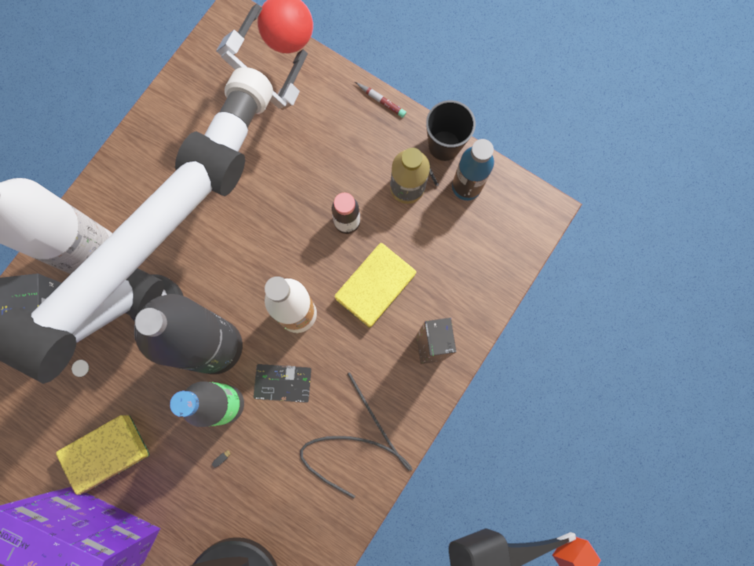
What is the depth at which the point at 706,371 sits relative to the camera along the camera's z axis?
1667mm

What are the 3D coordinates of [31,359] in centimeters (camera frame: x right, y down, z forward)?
(-37.3, 8.3, 71.7)

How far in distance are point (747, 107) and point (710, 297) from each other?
54.4 cm

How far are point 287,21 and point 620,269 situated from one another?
44.24 inches

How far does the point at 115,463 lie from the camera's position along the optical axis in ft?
3.183

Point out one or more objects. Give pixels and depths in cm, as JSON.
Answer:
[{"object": "bottle", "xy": [345, 213], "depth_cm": 98.0}]

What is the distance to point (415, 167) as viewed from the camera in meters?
0.960

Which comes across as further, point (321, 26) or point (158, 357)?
point (321, 26)

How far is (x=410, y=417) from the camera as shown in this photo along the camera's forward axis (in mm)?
1021

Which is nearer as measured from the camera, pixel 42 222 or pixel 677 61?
pixel 42 222

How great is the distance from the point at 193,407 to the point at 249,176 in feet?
1.440

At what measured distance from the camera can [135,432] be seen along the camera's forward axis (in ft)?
3.275

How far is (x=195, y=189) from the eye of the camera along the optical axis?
844mm

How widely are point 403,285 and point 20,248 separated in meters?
0.530

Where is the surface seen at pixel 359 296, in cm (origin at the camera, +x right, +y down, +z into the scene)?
(-2.7, 2.1, 102.3)

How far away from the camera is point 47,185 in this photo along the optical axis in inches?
68.68

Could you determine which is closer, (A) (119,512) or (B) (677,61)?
(A) (119,512)

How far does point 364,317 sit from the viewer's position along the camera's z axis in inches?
40.06
